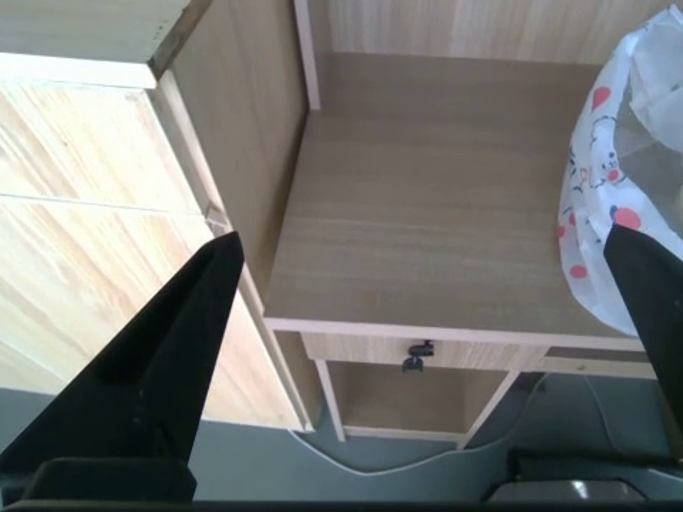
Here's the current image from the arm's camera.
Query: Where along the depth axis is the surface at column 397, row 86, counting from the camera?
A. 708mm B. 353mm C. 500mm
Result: A
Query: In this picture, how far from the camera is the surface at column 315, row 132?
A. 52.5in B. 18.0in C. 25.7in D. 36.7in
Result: C
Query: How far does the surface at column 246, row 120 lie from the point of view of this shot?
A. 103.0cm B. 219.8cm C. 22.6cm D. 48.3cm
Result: D
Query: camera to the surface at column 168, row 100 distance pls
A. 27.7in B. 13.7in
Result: B
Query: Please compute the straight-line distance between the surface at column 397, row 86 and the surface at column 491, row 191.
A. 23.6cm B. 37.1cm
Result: A
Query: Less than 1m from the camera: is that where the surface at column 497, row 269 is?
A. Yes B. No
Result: A
